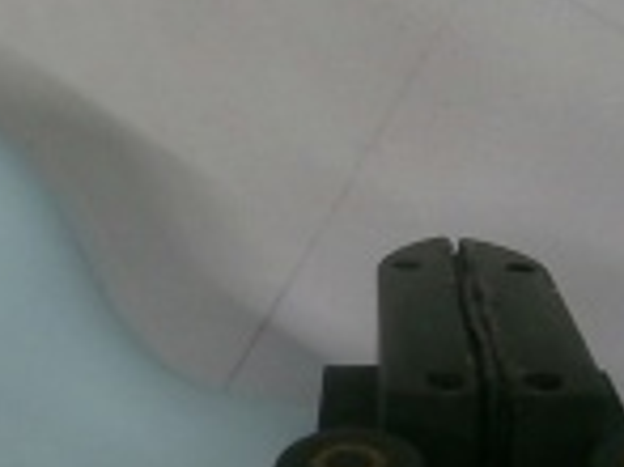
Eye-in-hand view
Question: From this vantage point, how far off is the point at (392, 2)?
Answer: Approximately 14.3 centimetres.

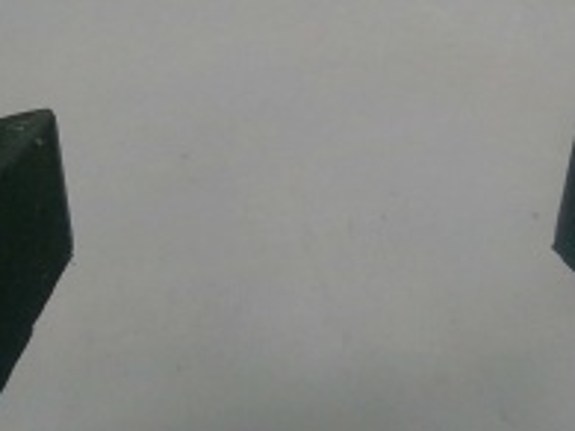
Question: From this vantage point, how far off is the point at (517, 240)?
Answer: Approximately 17.1 centimetres.

